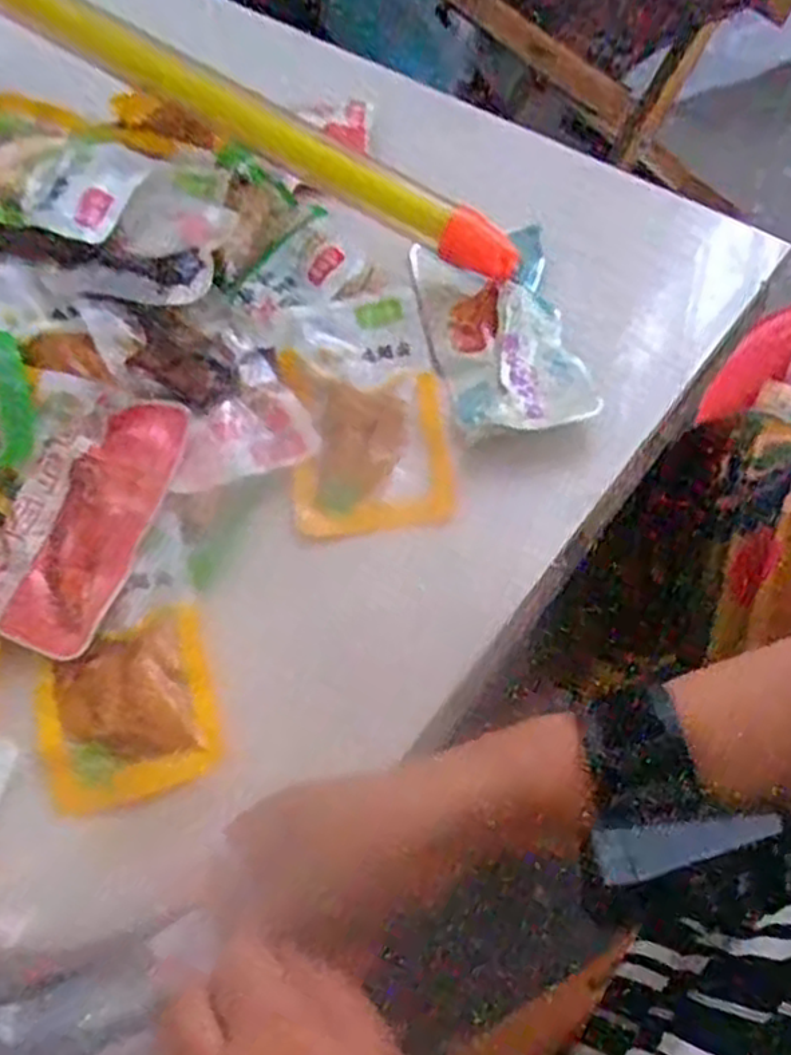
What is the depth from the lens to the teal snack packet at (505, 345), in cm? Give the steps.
Edges: (514, 230), (581, 422)
Actual span across the view: about 11.4 cm
Span in pixels = sqrt((581 - 514)^2 + (422 - 230)^2) = 203 px
Focal length: about 890 px
Distance from the camera = focal length * actual span / span in pixels = 890 * 11.4 / 203 = 50.0 cm
